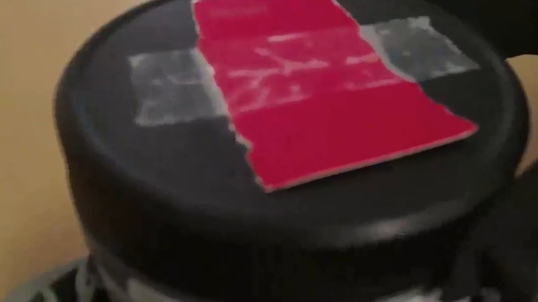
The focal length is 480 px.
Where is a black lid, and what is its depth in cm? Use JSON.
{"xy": [172, 200], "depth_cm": 5.3}
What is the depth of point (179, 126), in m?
0.06
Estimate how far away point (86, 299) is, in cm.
8.5
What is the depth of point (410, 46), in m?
0.08
